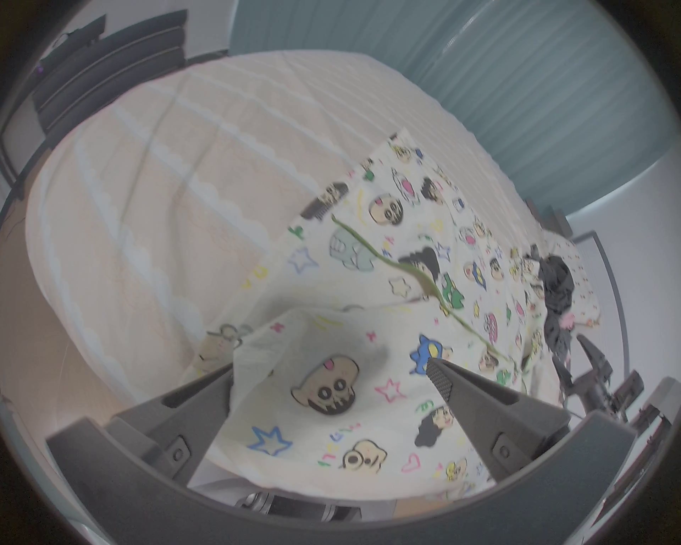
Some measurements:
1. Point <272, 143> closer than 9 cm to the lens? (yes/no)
no
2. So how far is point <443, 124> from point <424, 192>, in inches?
22.7 in
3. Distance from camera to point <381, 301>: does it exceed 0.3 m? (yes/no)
no
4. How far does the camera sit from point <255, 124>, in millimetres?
168 mm
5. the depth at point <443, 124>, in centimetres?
50.8 cm
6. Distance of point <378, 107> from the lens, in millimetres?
312 mm
